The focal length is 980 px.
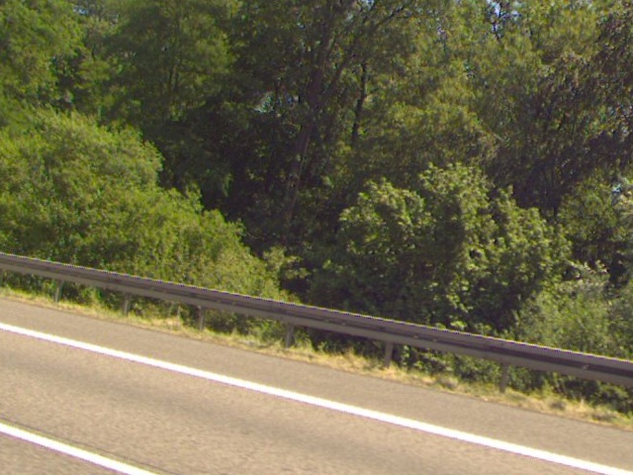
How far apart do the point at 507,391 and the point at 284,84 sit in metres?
41.7

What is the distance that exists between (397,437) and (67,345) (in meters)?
6.08

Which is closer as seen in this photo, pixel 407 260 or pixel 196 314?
pixel 407 260

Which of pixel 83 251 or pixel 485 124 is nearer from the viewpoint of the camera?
pixel 83 251

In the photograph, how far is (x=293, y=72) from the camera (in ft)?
167

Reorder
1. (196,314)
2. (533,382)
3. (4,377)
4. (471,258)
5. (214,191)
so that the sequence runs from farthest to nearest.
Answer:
1. (214,191)
2. (196,314)
3. (471,258)
4. (533,382)
5. (4,377)

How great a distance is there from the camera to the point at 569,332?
1558 centimetres

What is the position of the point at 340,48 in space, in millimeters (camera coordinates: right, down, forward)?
(1307, -8850, 48283)

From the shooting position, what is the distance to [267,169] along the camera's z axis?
5711 centimetres

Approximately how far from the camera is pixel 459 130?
146 ft

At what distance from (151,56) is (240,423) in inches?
1710

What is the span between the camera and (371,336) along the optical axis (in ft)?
47.1

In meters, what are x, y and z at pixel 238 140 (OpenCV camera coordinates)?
(-4.22, -5.34, 57.09)

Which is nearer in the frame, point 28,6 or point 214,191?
point 214,191

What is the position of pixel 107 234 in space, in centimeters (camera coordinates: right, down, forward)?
(-489, -6, 2430)

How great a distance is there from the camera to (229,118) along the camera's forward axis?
5329cm

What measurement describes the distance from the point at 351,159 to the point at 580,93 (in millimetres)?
12196

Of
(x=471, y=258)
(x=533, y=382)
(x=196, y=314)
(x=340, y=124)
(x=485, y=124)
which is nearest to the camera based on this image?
(x=533, y=382)

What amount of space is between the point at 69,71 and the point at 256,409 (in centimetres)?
6337

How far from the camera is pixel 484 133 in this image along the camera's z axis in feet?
141

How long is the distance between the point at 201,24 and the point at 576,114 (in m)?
22.0

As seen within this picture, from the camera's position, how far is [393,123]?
45.3 m

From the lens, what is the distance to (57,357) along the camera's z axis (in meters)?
11.8
